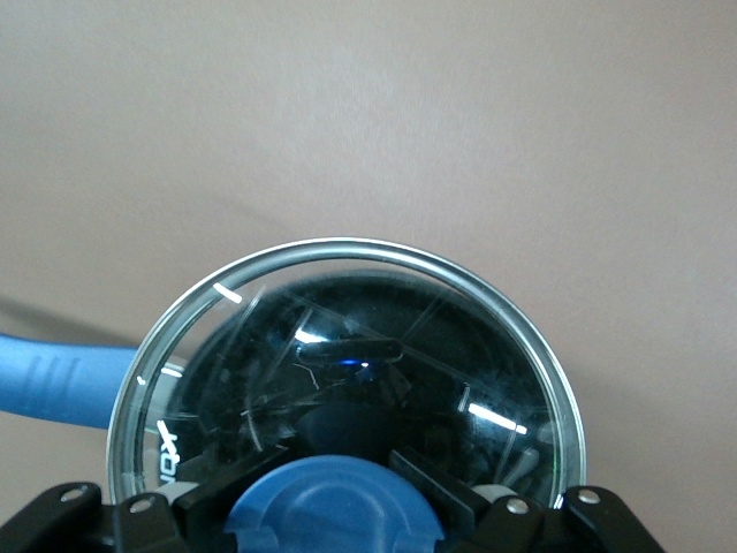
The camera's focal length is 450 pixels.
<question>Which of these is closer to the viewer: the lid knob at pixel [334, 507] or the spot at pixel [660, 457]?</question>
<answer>the lid knob at pixel [334, 507]</answer>
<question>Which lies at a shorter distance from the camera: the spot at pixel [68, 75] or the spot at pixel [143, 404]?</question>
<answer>the spot at pixel [143, 404]</answer>
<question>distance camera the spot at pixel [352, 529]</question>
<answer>approximately 11.6 cm</answer>
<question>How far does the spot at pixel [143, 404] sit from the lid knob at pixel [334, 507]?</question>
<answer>approximately 9.4 cm</answer>
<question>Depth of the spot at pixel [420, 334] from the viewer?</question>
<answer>approximately 17.0 cm</answer>
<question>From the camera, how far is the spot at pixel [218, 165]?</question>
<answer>approximately 25.2 cm</answer>
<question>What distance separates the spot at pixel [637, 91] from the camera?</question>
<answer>approximately 23.6 cm</answer>
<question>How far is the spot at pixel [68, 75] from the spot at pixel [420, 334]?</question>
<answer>approximately 24.9 cm</answer>
